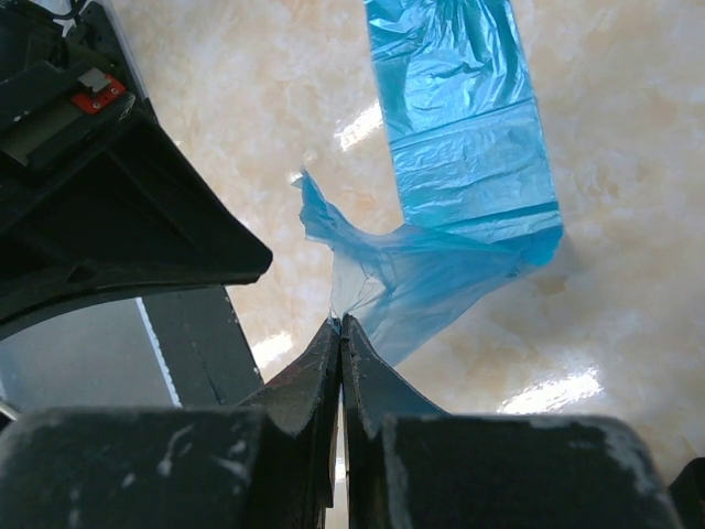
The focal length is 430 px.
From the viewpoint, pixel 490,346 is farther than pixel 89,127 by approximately 0.189 meters.
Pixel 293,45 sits 0.398 meters from the camera.
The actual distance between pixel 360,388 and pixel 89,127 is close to 0.123 meters.
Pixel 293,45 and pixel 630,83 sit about 0.278 meters from each other.
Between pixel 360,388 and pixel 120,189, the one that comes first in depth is pixel 360,388.
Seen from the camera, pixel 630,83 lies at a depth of 0.280 meters.
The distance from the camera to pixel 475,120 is 0.326 meters.
